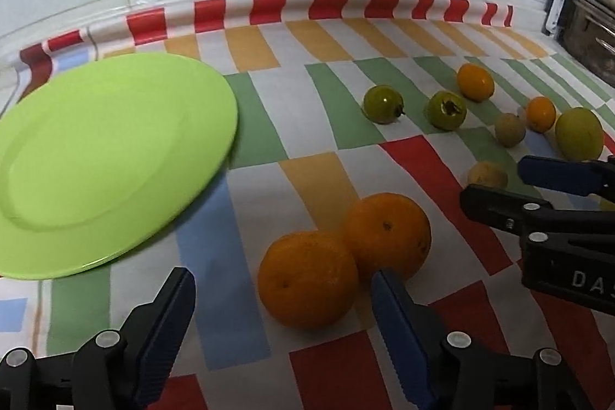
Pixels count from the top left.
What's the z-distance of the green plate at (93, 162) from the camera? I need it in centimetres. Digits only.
19.9
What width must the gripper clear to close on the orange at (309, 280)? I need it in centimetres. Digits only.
3.9
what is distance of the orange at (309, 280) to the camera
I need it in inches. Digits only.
4.7
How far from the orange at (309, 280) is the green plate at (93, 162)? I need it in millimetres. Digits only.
165
